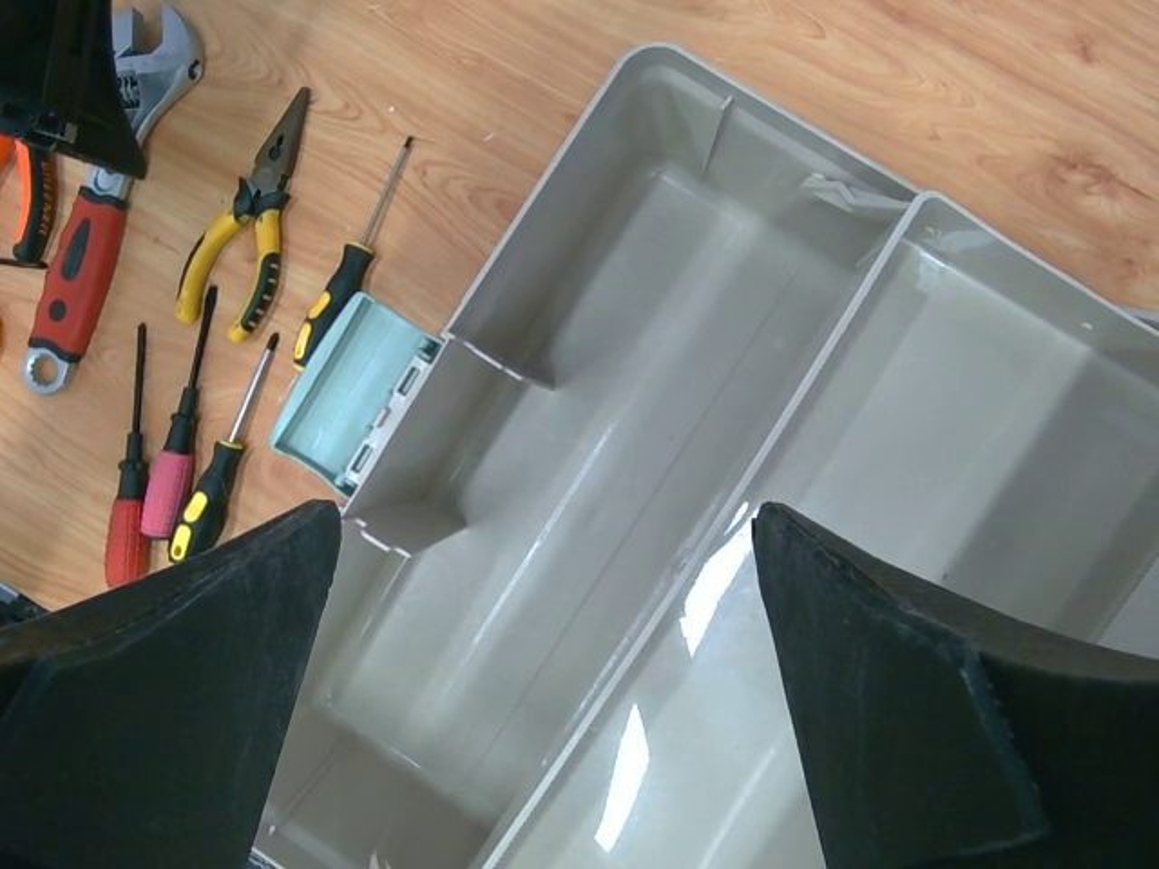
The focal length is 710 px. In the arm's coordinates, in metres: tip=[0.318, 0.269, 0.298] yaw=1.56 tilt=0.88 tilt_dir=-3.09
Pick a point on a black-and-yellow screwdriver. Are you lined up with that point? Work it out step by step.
Black-and-yellow screwdriver: at (348, 279)
Going straight down, the gripper lands at: (599, 466)
Offset right in the image ≈ -0.150 m
Offset up in the image ≈ 0.112 m
Image right, in the arm's axes = (cos(yaw), sin(yaw)) = (cos(1.56), sin(1.56)) = (0.011, 1.000)
Image up, in the arm's axes = (-sin(yaw), cos(yaw)) = (-1.000, 0.011)
Move = offset right × image right + offset up × image up = -0.150 × (0.011, 1.000) + 0.112 × (-1.000, 0.011) = (-0.114, -0.149) m
Target = tip + move = (0.318, 0.269) + (-0.114, -0.149) = (0.204, 0.120) m
Distance to move = √((-0.114)² + (-0.149)²) = 0.188 m
Lined up (within 0.02 m)? 0.188 ≥ 0.02, so no
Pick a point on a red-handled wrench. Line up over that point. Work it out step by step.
Red-handled wrench: at (158, 76)
Going straight down, the gripper lands at: (599, 466)
Offset right in the image ≈ -0.273 m
Offset up in the image ≈ 0.241 m
Image right, in the arm's axes = (cos(yaw), sin(yaw)) = (cos(1.56), sin(1.56)) = (0.011, 1.000)
Image up, in the arm's axes = (-sin(yaw), cos(yaw)) = (-1.000, 0.011)
Move = offset right × image right + offset up × image up = -0.273 × (0.011, 1.000) + 0.241 × (-1.000, 0.011) = (-0.244, -0.270) m
Target = tip + move = (0.318, 0.269) + (-0.244, -0.270) = (0.074, -0.001) m
Distance to move = √((-0.244)² + (-0.270)²) = 0.364 m
Lined up before moving (within 0.02 m)? 0.364 ≥ 0.02, so no
